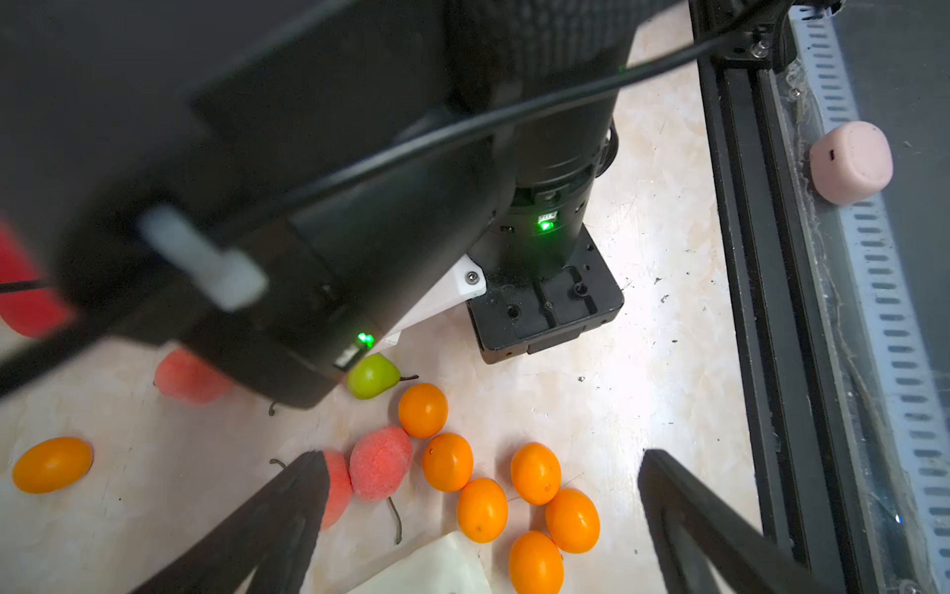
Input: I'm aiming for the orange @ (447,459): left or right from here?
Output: left
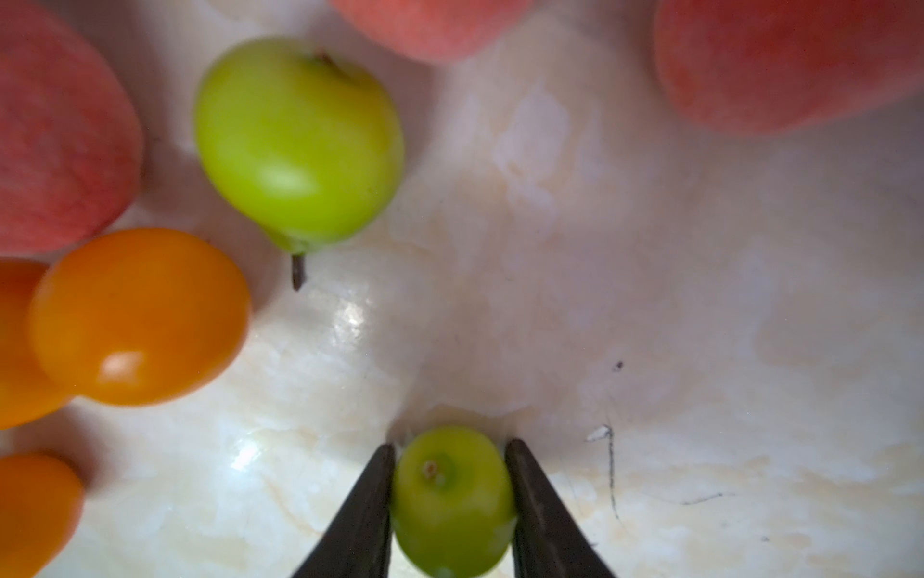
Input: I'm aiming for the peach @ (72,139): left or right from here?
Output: left
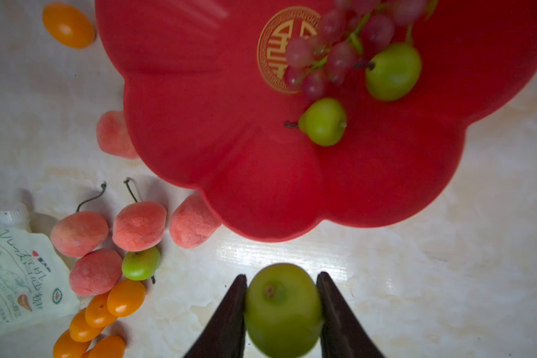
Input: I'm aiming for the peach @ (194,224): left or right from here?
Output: left
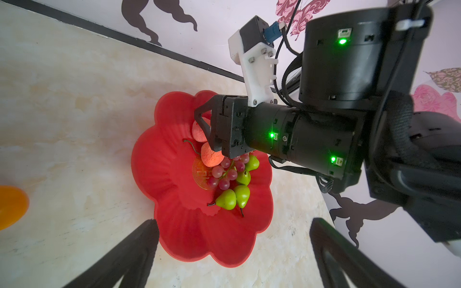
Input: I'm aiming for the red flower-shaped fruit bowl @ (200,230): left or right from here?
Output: left
